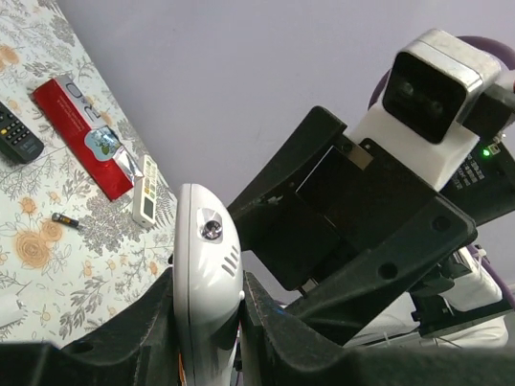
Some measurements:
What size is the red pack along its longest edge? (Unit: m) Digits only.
0.181

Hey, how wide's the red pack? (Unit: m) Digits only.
0.063

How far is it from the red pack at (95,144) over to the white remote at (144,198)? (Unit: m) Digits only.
0.119

